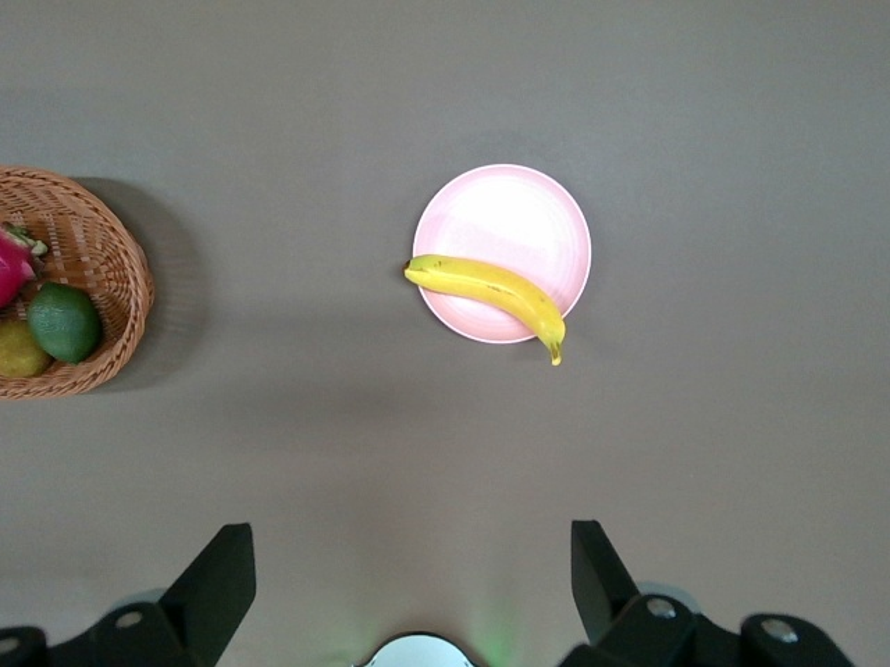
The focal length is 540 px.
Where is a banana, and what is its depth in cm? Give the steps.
Position in the image: (459, 277)
Edge pixels: (425, 254), (563, 335)
Apparent size = √((563 − 425)² + (335 − 254)²) = 160 px
Actual size ≈ 17.1 cm
Depth = focal length × actual size ÷ apparent size = 540 × 17.1 ÷ 160 = 57.7 cm
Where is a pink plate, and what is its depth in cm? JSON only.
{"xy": [508, 216], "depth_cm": 60.5}
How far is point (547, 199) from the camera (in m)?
0.596
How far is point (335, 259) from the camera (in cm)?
62.3
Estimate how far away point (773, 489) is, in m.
0.673
